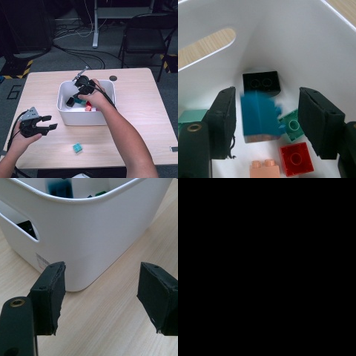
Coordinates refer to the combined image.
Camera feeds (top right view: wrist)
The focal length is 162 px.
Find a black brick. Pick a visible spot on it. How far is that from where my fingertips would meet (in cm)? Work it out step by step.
Where the fingertips would meet: pixel (266, 98), depth ≈ 11.2 cm
Black brick: pixel (262, 81), depth ≈ 21.3 cm
Ahead = object depth - fingertip depth = 21.3 - 11.2 = 10.1 cm
Right of the fingertips ≈ 0.3 cm
Down from the fingertips ≈ -1.6 cm
Straight-line distance = √(ahead² + right² + down²) = √(10.1² + 0.3² + (-1.6)²) = 10.2 cm
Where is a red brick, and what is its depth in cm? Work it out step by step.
Location: (296, 158)
Edge pixels: (282, 162), (309, 155)
Apparent size = √((309 - 282)² + (162 - 155)²) = 28 px
Physical size ≈ 3.2 cm
Distance from the camera = focal length · physical size / apparent size = 162 · 3.2 / 28 = 18.5 cm
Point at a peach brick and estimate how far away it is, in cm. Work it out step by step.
Location: (265, 168)
Edge pixels: (249, 168), (279, 168)
Apparent size = 279 - 249 = 30 px
Physical size ≈ 3.2 cm
Distance from the camera = focal length · physical size / apparent size = 162 · 3.2 / 30 = 17.3 cm
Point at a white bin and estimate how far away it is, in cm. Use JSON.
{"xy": [326, 47], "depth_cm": 12.3}
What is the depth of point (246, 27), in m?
0.152
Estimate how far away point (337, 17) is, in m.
0.103
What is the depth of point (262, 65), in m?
0.216
